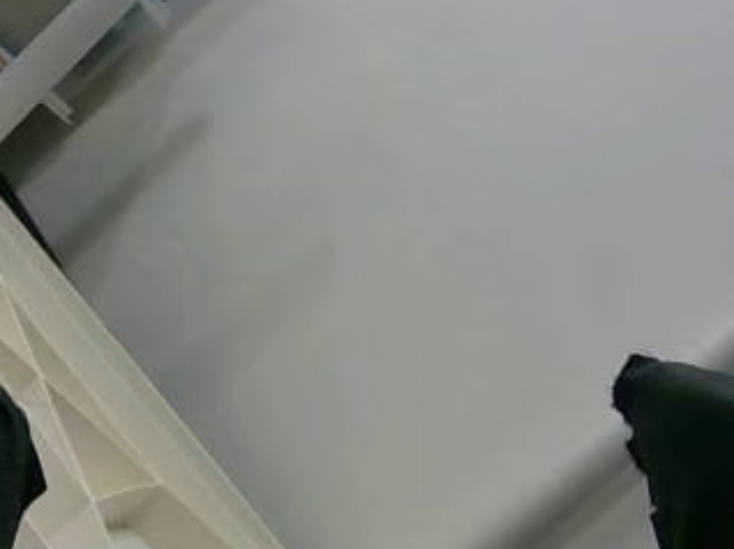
Give the depth of the spot at pixel <511, 420> relative to the camera. Answer in a sentence.
The estimated depth of the spot at pixel <511, 420> from the camera is 66.3 centimetres.
How far is the spot at pixel <123, 185> from me, looking through this camera? Answer in a sentence.
Measured from the camera, the spot at pixel <123, 185> is 83.5 centimetres away.
Judge whether the spot at pixel <275, 282> lies more than 130 centimetres away from the camera. (Y/N)
N
